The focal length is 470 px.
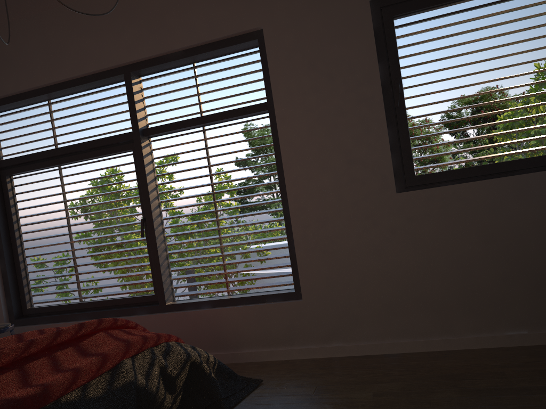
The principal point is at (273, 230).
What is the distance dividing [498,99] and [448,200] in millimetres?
701

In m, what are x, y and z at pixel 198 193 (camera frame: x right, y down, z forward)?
(-0.58, -0.29, 3.68)

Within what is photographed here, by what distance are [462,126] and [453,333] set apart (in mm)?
1344

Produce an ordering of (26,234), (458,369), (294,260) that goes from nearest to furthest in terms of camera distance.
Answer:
(458,369) → (294,260) → (26,234)

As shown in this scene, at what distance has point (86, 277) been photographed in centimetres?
401

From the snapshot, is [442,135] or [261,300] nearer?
[442,135]

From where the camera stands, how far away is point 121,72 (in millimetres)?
3653

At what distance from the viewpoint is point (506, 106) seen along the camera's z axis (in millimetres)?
2967

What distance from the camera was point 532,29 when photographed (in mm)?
2900

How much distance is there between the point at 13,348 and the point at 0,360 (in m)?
0.09

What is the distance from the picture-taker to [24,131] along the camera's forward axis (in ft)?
13.4

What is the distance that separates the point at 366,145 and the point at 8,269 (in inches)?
126

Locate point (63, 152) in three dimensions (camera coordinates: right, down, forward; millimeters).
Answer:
(-1736, -647, 3916)

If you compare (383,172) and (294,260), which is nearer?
(383,172)

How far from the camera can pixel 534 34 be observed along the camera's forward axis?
290cm

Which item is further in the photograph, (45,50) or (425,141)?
(45,50)

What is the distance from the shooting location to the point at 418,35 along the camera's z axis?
3.08m

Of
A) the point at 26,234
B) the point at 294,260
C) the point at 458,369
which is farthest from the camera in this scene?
the point at 26,234

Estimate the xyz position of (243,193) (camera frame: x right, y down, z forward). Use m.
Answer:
(-0.22, -0.28, 3.58)

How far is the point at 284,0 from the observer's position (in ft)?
10.6

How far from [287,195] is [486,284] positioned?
55.8 inches

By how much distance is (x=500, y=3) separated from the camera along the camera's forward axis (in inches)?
116

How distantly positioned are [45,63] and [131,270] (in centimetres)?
180
